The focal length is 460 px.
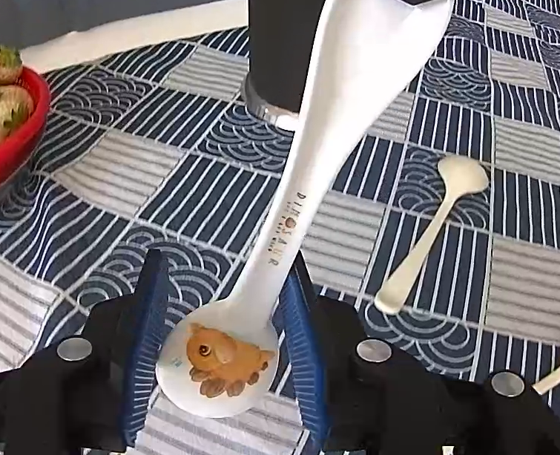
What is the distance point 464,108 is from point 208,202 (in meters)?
0.25

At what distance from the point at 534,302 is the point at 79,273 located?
0.28 m

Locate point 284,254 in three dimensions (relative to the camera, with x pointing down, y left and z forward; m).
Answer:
(0.007, -0.001, 0.112)

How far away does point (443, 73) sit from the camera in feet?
1.38

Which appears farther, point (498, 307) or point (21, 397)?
point (498, 307)

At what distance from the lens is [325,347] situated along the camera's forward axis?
0.09 m

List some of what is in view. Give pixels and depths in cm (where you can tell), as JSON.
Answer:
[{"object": "black cup", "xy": [311, 16]}, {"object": "tablecloth", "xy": [148, 187], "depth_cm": 30.4}, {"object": "white ceramic spoon", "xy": [319, 142], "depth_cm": 11.4}]

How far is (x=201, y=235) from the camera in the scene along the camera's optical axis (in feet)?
0.92

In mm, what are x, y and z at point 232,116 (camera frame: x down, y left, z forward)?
(-89, 38, 361)

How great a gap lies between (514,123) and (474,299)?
20.1cm

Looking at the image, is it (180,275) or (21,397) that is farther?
(180,275)

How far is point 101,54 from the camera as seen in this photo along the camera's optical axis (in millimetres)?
419

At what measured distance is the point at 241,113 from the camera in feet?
1.19

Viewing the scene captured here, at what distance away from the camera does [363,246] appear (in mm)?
280

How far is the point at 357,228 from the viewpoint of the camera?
289 mm

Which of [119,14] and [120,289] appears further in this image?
[119,14]

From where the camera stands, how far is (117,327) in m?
0.09

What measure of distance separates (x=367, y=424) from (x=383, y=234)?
0.718 feet
